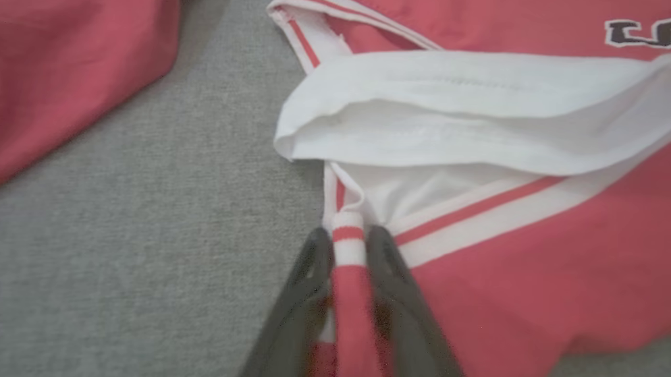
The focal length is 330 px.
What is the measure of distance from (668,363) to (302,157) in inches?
5.00

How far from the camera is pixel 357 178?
10.6 cm

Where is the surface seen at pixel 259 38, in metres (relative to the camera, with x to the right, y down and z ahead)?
(-0.035, -0.069, 0.158)

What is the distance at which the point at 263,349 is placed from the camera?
0.063 m

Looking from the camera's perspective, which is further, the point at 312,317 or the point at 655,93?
the point at 655,93

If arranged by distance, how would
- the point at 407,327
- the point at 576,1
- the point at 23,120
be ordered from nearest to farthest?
1. the point at 407,327
2. the point at 23,120
3. the point at 576,1

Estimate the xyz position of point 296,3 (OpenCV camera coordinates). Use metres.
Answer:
(-0.017, -0.083, 0.153)

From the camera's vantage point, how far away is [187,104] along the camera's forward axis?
13.5 centimetres

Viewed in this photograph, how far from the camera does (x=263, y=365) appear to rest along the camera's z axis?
0.060 meters

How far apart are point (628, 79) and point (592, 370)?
89 mm

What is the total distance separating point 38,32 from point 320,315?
0.491ft

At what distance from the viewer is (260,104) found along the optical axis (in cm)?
13.5

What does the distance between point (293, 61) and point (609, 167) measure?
126mm

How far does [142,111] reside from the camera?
13.4cm

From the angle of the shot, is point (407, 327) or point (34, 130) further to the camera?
point (34, 130)

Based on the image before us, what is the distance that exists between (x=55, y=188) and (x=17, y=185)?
0.015 metres

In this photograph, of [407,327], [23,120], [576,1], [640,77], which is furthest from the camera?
[576,1]

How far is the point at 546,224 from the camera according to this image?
3.79 inches

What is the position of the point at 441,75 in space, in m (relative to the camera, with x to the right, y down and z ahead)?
(0.035, -0.038, 0.110)

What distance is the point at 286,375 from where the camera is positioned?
58 millimetres

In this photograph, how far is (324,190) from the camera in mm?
113

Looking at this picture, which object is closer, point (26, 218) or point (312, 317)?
point (312, 317)

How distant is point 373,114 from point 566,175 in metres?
0.062
